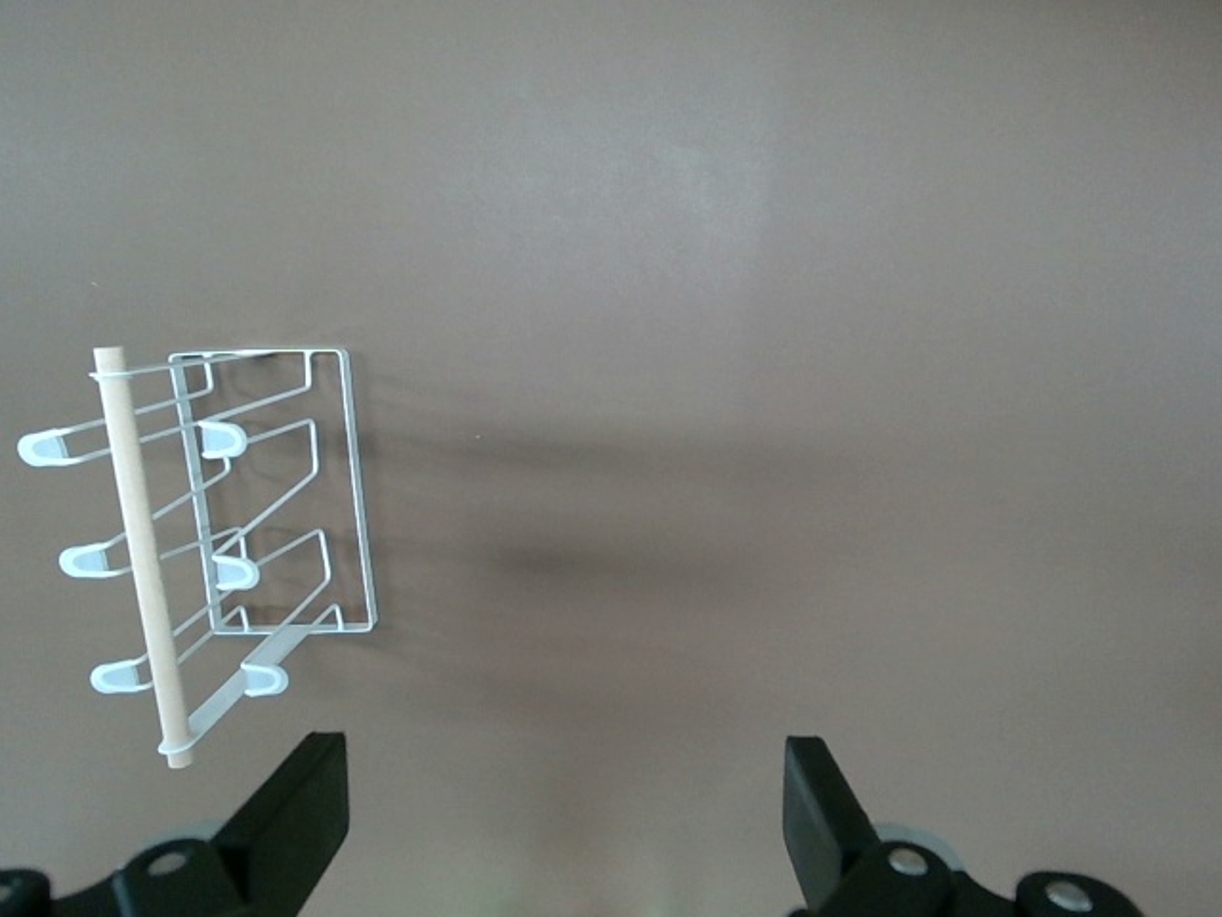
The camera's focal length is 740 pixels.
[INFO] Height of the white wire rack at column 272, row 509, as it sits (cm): 17
